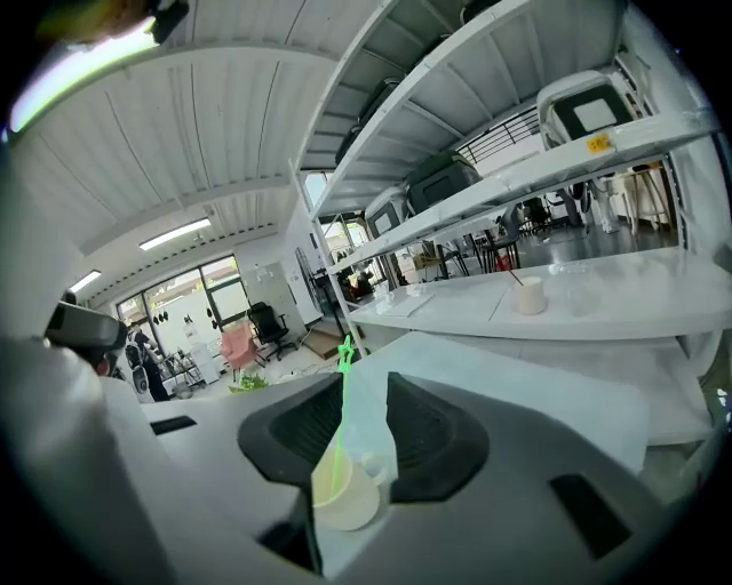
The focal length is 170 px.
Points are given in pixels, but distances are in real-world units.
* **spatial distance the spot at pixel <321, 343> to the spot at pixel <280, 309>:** 1.5 meters.
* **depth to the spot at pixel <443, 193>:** 0.6 meters.
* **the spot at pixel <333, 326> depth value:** 3.1 meters.
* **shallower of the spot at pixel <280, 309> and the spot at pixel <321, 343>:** The spot at pixel <321, 343>.
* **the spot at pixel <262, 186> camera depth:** 2.2 meters.
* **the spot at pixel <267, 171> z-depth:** 2.1 meters.
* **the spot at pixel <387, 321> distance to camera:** 0.9 meters.
